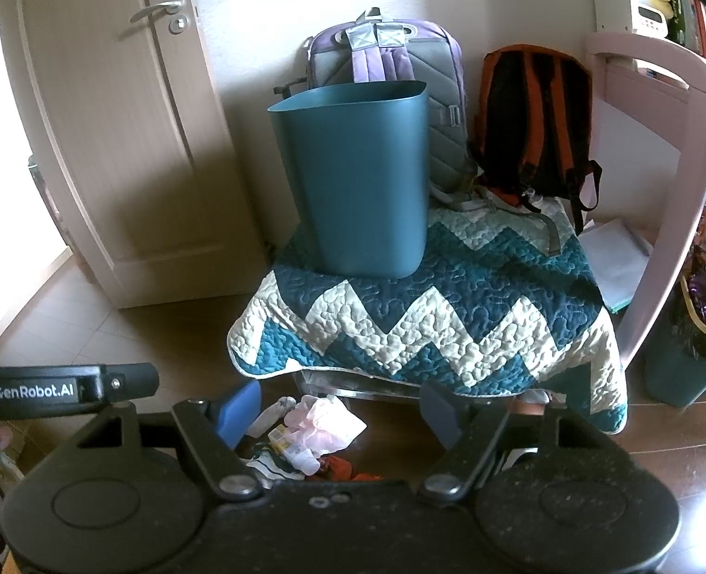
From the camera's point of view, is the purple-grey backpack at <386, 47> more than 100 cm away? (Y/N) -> N
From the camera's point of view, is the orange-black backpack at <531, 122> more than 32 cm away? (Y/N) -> Y
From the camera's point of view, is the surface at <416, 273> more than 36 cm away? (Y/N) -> Y
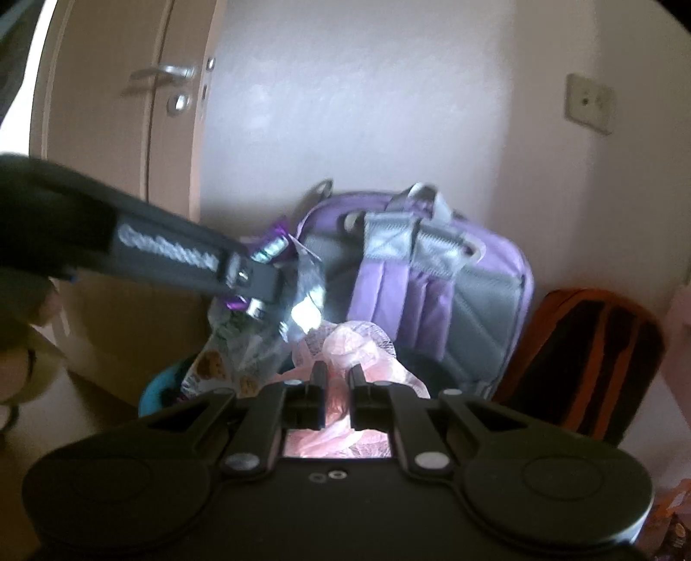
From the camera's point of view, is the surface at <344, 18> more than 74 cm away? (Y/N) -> N
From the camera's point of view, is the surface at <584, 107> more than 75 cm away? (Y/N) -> N
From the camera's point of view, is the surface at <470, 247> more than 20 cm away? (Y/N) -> Y
